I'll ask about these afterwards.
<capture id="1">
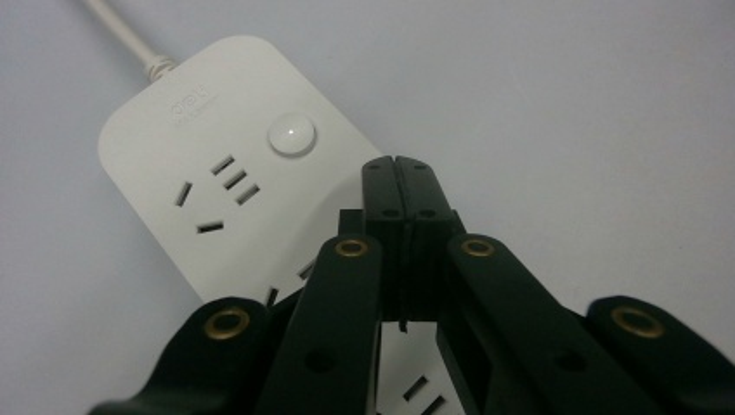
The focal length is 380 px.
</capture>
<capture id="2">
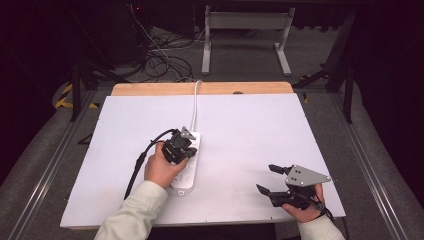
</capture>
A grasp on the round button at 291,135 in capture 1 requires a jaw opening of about 15 millimetres.
